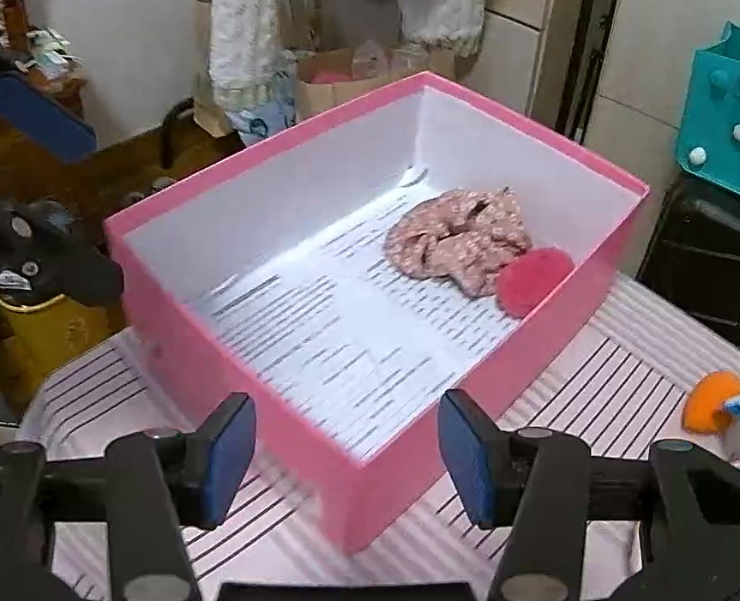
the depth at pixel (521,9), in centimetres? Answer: Its depth is about 117.8 cm.
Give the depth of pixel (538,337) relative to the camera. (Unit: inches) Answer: It's roughly 13.9 in from the lens.
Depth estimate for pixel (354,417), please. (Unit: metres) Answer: Somewhere near 0.390 m.
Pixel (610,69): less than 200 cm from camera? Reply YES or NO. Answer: YES
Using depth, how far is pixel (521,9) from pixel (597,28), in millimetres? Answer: roughly 210 mm
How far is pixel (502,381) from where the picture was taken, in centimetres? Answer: Estimated at 34.7 cm.
